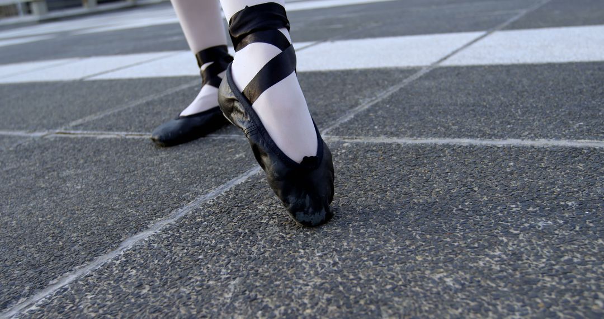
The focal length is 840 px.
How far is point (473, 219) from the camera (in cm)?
95.6
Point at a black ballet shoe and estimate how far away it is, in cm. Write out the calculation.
Pixel: (199, 119)
Endpoints: (173, 145), (226, 46)
Size in the image = √((226 - 173)² + (145 - 46)²) = 112 px
True size ≈ 18.0 cm
Depth = focal length · true size / size in the image = 840 · 18.0 / 112 = 135.0 cm
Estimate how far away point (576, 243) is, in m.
0.900
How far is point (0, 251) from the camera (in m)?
1.022
